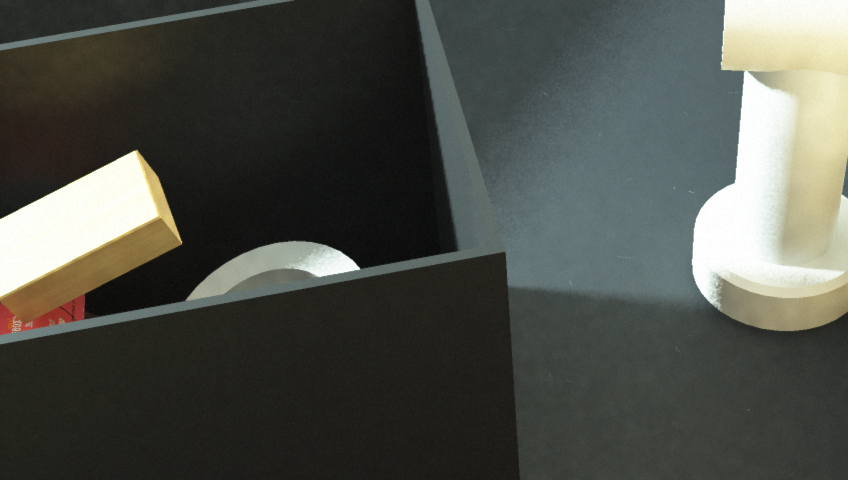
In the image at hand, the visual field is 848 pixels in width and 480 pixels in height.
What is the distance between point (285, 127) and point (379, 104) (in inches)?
1.99

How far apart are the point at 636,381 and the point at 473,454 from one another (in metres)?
0.172

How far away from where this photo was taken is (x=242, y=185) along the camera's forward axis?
817mm

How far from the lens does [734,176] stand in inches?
37.27

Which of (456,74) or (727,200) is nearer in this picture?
(727,200)

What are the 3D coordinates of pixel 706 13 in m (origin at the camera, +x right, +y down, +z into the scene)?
(0.199, -0.159, 1.067)

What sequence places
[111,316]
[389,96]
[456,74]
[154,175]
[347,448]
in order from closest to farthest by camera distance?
[111,316] → [347,448] → [154,175] → [389,96] → [456,74]

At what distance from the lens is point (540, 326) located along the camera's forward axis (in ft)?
2.858

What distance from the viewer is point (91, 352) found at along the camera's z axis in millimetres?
605

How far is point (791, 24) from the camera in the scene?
71.9cm

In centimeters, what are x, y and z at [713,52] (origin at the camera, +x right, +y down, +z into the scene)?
(19.7, -12.8, 103.6)

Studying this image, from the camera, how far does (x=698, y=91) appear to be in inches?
39.67

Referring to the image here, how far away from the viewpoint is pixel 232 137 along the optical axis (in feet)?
2.601

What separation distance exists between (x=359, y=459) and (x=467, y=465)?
0.052m

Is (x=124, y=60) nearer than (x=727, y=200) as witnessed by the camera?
Yes

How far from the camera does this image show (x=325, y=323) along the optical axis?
61.7cm

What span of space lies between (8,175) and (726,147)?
1.465 ft

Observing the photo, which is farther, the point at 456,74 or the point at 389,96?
the point at 456,74

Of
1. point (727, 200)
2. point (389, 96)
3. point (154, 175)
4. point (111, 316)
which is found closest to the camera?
point (111, 316)

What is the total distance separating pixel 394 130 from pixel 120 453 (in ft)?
0.807

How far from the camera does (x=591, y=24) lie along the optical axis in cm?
106.9

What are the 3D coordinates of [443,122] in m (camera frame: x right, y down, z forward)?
(0.009, -0.055, 0.715)

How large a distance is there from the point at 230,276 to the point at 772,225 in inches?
11.54
